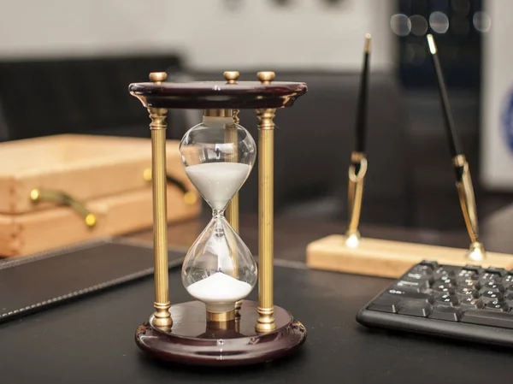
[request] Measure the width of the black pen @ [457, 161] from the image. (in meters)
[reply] 0.013 m.
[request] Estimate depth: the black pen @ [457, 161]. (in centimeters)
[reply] 118.6 cm.
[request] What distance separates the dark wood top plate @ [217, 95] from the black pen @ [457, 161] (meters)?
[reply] 0.378 m.
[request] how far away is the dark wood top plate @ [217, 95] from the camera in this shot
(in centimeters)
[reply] 88.1 cm.
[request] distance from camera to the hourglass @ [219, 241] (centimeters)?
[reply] 92.8 cm.
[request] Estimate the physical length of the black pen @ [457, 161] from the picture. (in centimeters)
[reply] 21.9 cm.
